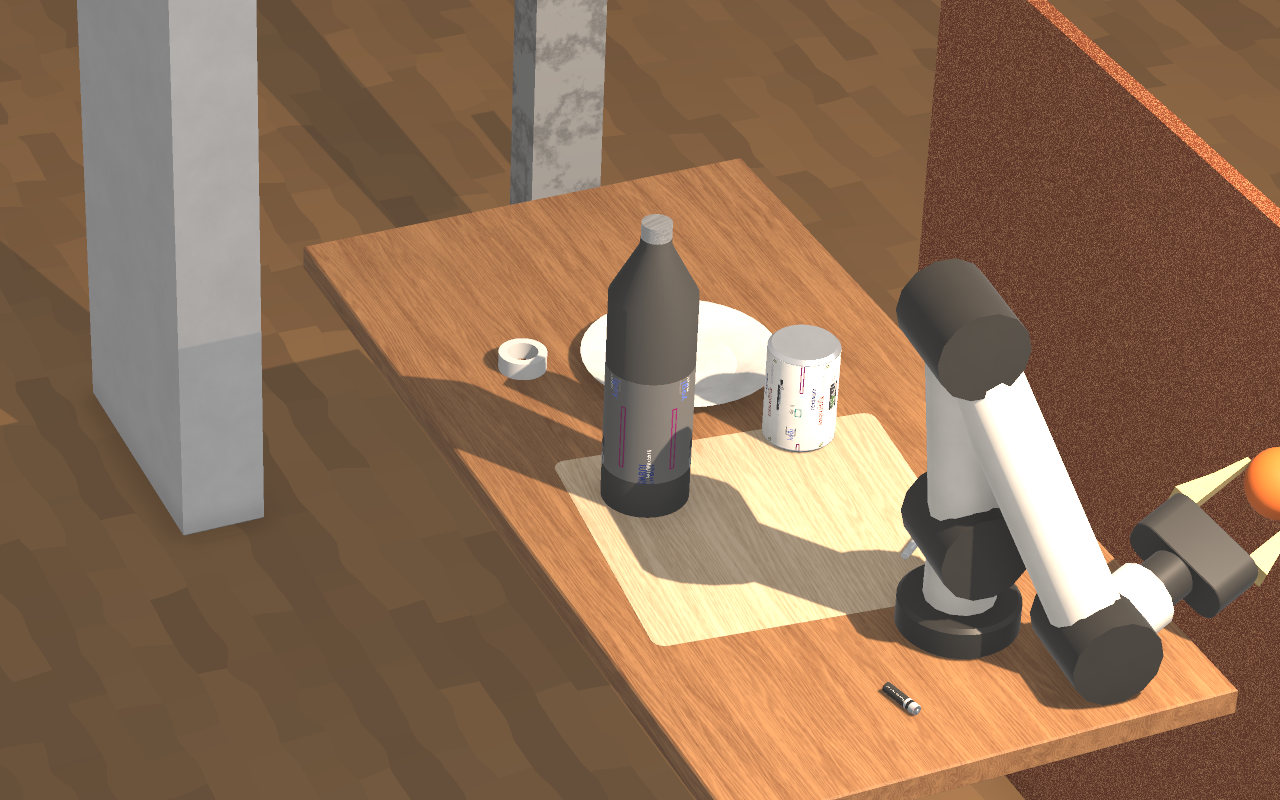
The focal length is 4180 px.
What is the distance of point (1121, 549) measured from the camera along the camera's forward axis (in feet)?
15.04

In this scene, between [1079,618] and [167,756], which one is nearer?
[1079,618]

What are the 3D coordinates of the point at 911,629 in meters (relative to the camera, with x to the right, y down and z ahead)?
(0.255, 0.215, 3.924)

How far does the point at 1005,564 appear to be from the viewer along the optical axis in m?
3.88

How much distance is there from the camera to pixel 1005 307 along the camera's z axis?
12.266ft

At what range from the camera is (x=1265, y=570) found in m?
3.94

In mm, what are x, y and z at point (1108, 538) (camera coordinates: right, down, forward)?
(516, 152, 4606)

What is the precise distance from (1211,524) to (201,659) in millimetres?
1590

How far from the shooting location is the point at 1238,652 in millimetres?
4392

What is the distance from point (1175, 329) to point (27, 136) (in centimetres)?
231.2

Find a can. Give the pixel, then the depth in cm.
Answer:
[801, 388], 415.2 cm

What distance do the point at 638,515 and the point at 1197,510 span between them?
0.55m

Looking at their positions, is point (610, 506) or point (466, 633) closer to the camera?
point (610, 506)

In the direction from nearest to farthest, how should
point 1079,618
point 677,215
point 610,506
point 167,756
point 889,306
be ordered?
point 1079,618 < point 610,506 < point 677,215 < point 167,756 < point 889,306

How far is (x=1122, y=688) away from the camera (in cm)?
386.0

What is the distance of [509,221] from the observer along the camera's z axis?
455.3 cm

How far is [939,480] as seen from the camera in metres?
3.84

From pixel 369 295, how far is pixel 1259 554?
101.9 centimetres
